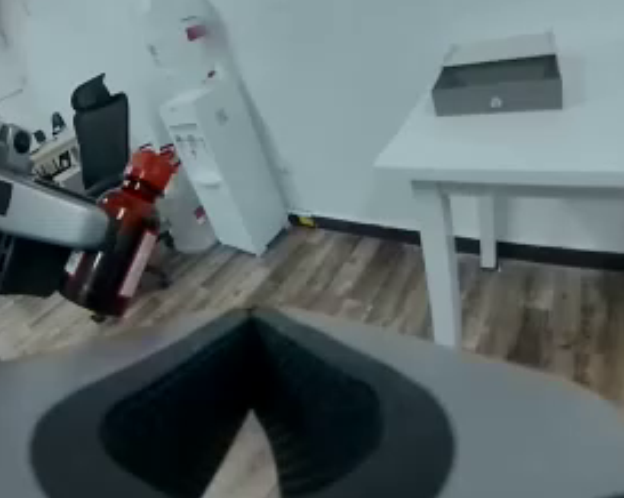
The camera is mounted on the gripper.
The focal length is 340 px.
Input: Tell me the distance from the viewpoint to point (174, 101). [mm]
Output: 1081
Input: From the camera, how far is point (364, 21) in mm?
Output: 825
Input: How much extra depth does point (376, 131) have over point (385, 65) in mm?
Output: 173
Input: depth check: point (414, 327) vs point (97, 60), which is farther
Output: point (97, 60)
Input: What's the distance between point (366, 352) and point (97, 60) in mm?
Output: 2342
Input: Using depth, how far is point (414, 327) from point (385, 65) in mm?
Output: 792
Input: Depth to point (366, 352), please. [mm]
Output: 90
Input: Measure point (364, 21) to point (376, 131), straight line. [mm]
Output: 350
